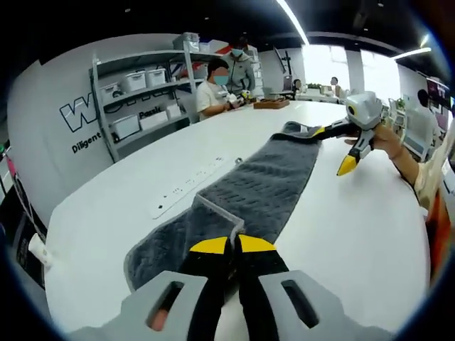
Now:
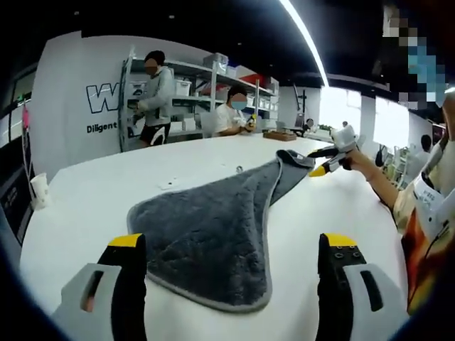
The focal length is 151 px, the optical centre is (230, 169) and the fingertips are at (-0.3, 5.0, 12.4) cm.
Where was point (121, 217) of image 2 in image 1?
[119, 272]
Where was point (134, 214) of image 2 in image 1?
[131, 268]
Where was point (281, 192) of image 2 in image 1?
[299, 189]
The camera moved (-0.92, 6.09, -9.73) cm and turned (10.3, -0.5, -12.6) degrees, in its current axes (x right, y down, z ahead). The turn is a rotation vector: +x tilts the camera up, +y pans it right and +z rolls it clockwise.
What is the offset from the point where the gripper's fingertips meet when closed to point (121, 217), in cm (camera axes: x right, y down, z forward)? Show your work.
In image 1: (119, 272)
Lens distortion: too large to triangulate
Depth by eye ≈ 22.8 cm
Right of the camera ≈ -21.5 cm
Down from the camera ≈ 9.4 cm
From the fingertips = (right, down, depth) − fingertips = (-21.5, 9.4, 22.8) − (-0.3, 5.0, 12.4) = (-21.2, 4.4, 10.4) cm
Would closing now pinch that exact spot? no
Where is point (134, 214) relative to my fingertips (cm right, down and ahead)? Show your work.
In image 1: (131, 268)
Lens distortion: too large to triangulate
Depth by eye ≈ 23.6 cm
Right of the camera ≈ -18.5 cm
Down from the camera ≈ 8.6 cm
From the fingertips = (right, down, depth) − fingertips = (-18.5, 8.6, 23.6) − (-0.3, 5.0, 12.4) = (-18.2, 3.6, 11.2) cm
Would closing now pinch that exact spot? no
